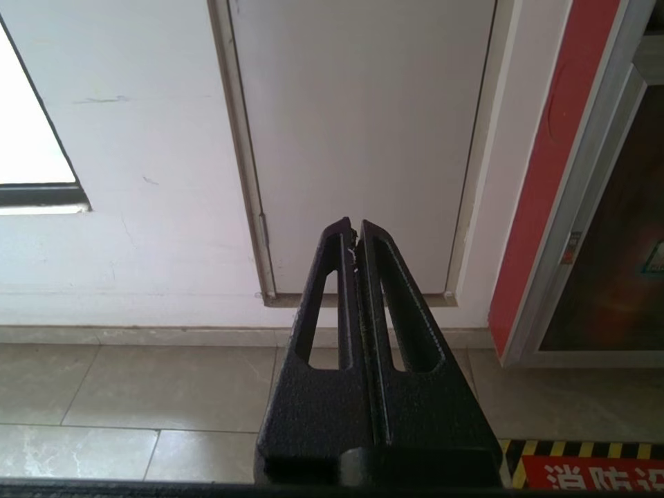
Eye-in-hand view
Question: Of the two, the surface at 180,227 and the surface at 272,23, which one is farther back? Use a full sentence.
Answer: Of the surface at 180,227 and the surface at 272,23, the one with the larger depth is the surface at 180,227.

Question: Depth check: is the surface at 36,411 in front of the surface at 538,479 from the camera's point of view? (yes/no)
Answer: no

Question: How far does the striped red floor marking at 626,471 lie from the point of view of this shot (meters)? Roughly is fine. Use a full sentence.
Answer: In camera coordinates, the striped red floor marking at 626,471 has a depth of 1.11m.

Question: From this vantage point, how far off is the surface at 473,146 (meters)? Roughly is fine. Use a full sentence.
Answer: The surface at 473,146 sits 1.02m from the camera.

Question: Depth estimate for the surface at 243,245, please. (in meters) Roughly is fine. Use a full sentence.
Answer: The distance from the camera to the surface at 243,245 is 1.18m.

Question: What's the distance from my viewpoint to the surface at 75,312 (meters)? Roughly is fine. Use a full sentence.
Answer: The camera's distance to the surface at 75,312 comes out to 1.36m.

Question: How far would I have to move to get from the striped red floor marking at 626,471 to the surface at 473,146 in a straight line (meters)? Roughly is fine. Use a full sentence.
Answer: The real-world distance between the striped red floor marking at 626,471 and the surface at 473,146 is approximately 0.88m.

